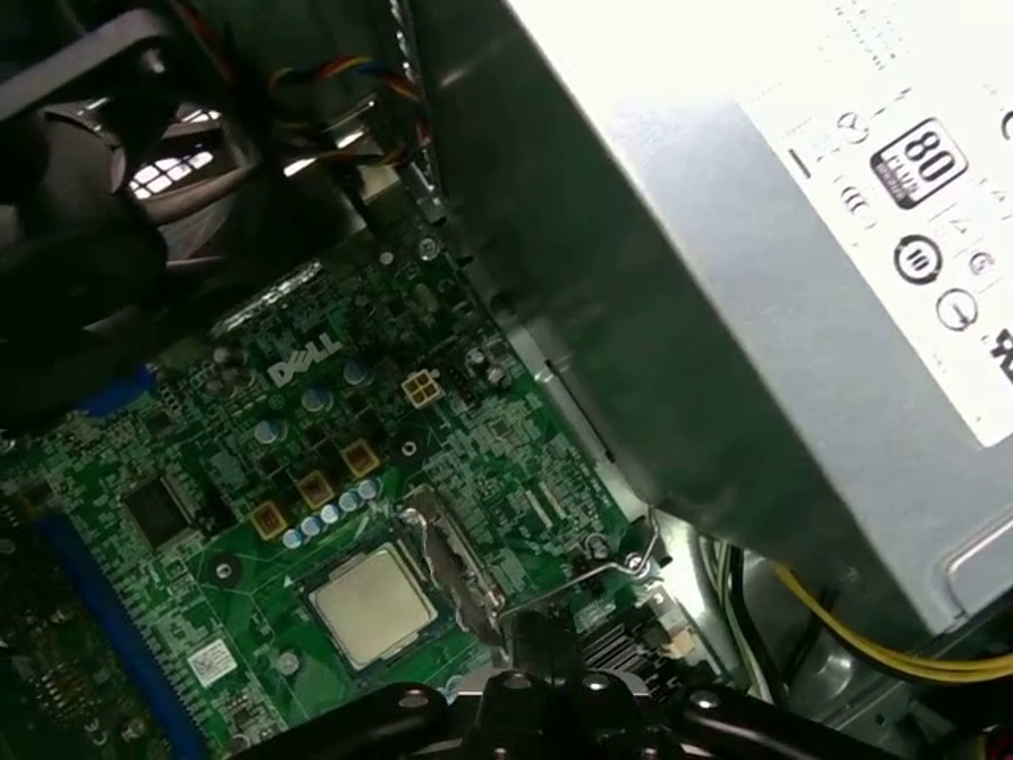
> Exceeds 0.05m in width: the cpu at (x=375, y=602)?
No.
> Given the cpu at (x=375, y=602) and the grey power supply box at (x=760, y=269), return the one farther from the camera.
Of the cpu at (x=375, y=602) and the grey power supply box at (x=760, y=269), the camera is farther from the cpu.
